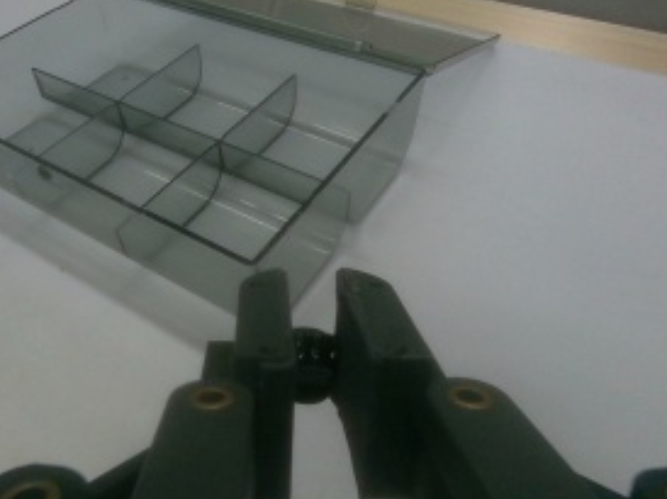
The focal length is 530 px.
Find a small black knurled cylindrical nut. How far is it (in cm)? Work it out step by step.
Location: (312, 344)
Opposite edges: (315, 329), (315, 402)
Span in pixels = 402 - 329 = 73 px
Physical span ≈ 1.3 cm
Distance from the camera = focal length · physical span / span in pixels = 530 · 1.3 / 73 = 9.4 cm
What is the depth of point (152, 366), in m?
0.183
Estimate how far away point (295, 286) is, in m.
0.188
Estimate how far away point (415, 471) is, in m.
0.075
